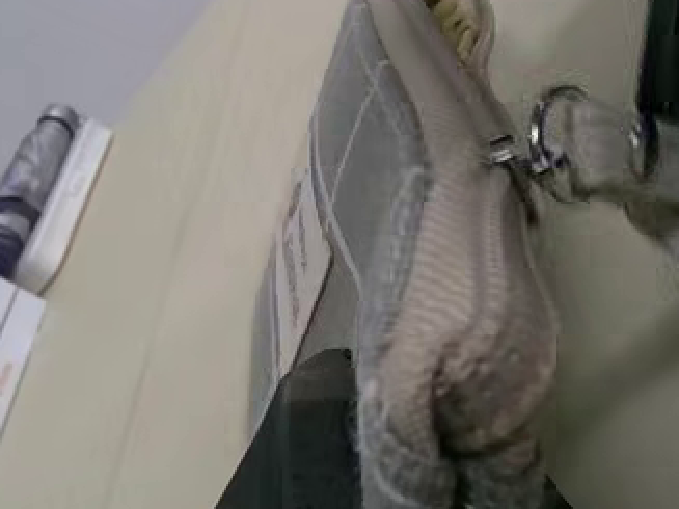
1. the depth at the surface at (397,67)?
Roughly 10 cm.
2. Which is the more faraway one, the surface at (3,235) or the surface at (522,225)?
The surface at (3,235) sits farther back.
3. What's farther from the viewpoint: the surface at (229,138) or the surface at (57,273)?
The farther one is the surface at (57,273).
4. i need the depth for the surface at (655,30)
It's 10 cm away.
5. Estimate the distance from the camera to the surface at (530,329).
Looks like 6 cm.
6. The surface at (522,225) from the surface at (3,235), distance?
The distance is about 63 cm.
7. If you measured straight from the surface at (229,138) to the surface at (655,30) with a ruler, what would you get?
The distance is about 34 cm.
